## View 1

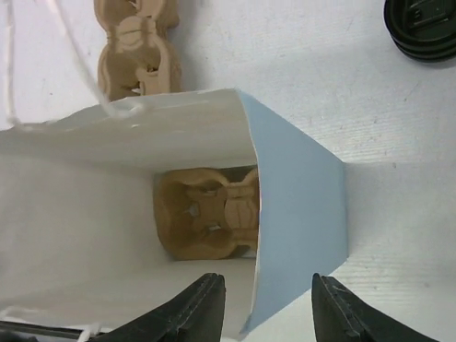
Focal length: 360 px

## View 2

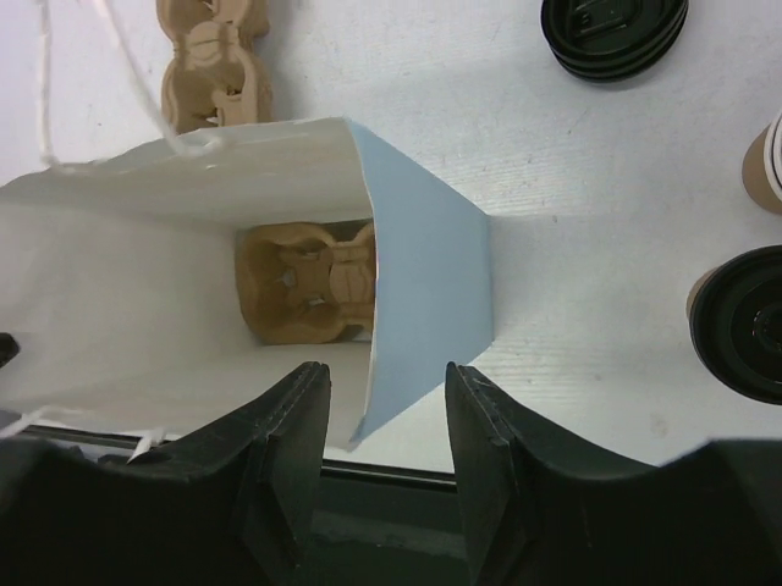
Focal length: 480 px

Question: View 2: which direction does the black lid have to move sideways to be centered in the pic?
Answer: Left

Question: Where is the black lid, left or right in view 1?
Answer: Right

